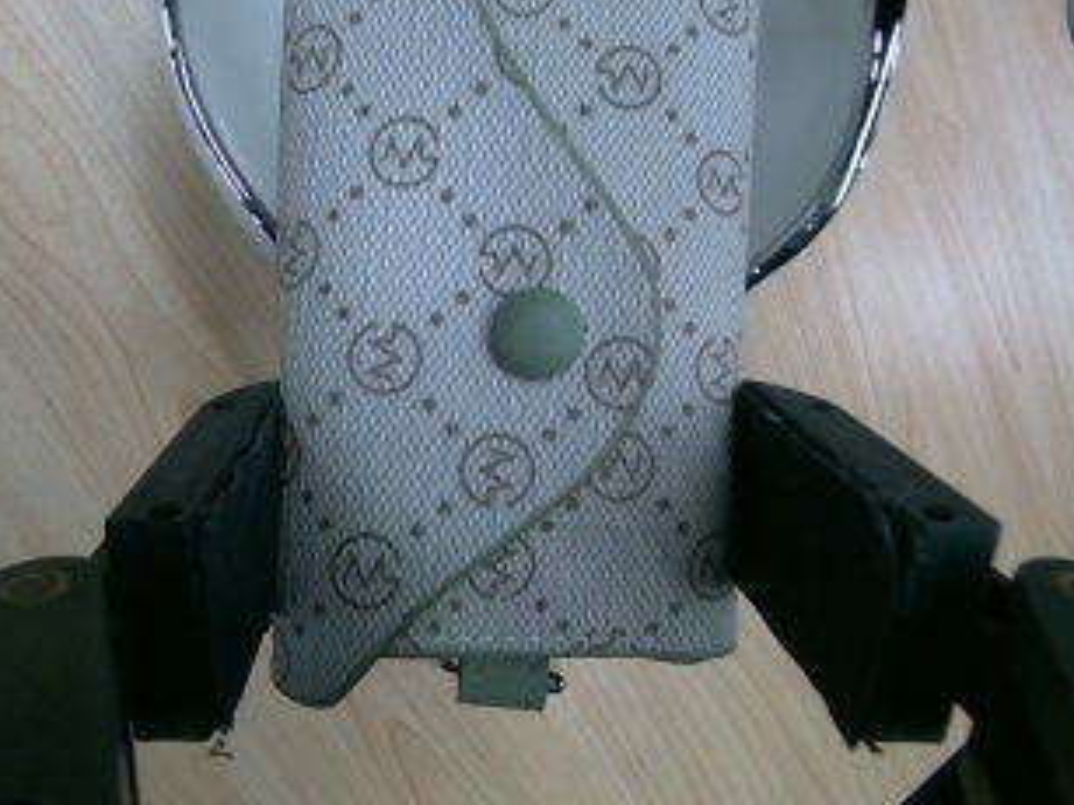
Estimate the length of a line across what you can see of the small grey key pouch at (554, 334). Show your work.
True size: about 5.2 cm
Endpoints: (287, 330), (734, 337)
Apparent size = sqrt((734 - 287)^2 + (337 - 330)^2) = 447 px
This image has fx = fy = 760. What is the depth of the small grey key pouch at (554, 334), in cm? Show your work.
Distance = focal length * true size / apparent size = 760 * 5.2 / 447 = 8.8 cm
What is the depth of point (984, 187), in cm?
28.7
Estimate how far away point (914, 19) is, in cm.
26.6
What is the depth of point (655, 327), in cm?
8.8
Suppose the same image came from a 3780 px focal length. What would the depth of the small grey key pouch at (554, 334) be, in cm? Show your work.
Distance = focal length * true size / apparent size = 3780 * 5.2 / 447 = 44.0 cm
